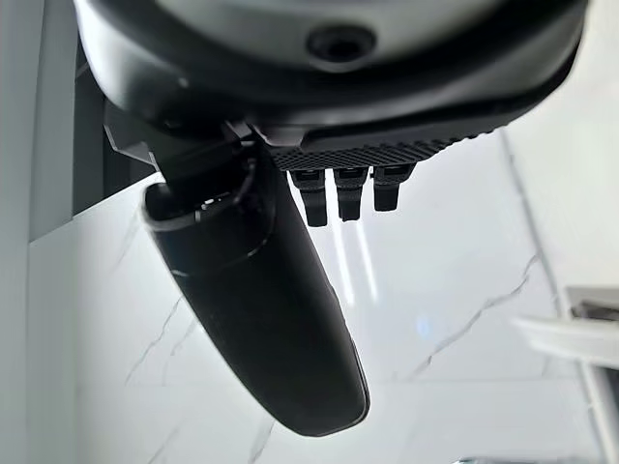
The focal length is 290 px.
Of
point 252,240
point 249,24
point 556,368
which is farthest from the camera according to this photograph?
point 556,368

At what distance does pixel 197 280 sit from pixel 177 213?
1.5 centimetres

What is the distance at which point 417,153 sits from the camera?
2.93 inches

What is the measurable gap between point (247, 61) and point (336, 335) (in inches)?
2.58

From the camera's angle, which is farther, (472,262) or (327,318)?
(472,262)

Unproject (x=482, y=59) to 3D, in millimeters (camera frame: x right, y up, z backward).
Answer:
(27, 29, -46)

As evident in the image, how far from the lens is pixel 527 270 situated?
0.60 metres

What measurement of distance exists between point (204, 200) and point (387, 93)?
0.04 metres

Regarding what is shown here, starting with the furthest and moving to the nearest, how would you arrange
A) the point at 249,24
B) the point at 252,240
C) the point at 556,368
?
the point at 556,368
the point at 252,240
the point at 249,24

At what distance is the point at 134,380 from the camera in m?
1.22

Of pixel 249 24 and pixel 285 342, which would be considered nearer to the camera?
pixel 249 24

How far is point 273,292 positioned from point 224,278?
12mm

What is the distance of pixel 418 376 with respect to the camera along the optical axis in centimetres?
70.3

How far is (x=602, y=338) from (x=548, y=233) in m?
0.41

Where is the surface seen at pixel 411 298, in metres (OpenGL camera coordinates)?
(0.253, -0.140, -0.727)

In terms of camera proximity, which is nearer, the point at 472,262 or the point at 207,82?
the point at 207,82

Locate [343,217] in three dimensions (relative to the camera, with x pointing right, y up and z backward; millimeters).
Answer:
(19, 14, -161)

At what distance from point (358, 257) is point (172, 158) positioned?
0.77 metres

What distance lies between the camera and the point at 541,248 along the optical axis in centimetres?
59.6

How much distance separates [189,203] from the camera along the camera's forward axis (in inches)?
2.39

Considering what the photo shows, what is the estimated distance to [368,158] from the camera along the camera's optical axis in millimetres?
80

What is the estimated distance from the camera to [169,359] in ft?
3.65

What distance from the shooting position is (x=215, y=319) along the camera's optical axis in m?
0.07
